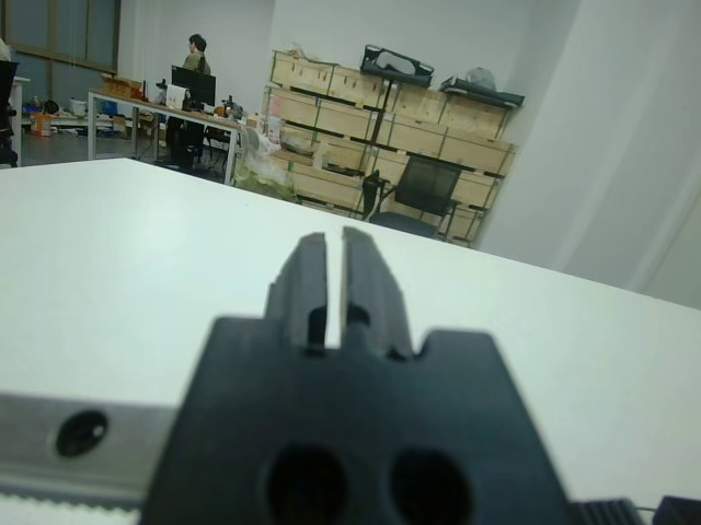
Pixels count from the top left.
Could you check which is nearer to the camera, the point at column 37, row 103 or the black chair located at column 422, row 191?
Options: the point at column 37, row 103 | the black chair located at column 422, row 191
the black chair located at column 422, row 191
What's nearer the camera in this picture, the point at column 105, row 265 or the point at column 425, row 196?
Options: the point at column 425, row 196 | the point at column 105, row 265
the point at column 105, row 265
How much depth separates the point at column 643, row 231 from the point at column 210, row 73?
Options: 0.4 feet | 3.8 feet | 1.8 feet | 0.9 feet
3.8 feet
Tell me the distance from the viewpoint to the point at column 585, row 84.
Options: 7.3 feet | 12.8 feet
7.3 feet
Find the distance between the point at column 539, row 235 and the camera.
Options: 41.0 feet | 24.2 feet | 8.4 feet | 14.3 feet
8.4 feet
